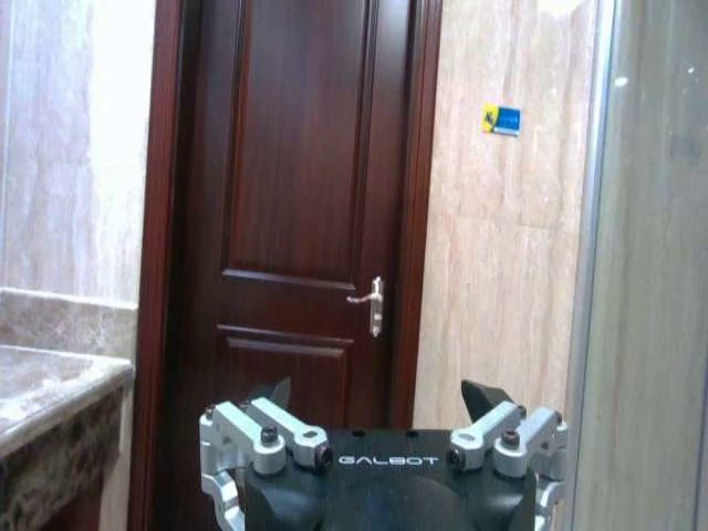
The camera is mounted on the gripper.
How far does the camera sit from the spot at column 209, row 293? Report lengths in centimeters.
110.6 cm.
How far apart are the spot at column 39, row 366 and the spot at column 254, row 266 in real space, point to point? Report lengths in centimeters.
54.8 cm.
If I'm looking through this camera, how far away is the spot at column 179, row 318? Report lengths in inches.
42.6 in.
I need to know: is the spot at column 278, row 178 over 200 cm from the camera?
No.
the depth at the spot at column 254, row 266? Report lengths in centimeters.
112.3 cm.
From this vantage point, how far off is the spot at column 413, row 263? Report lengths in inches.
41.6 in.
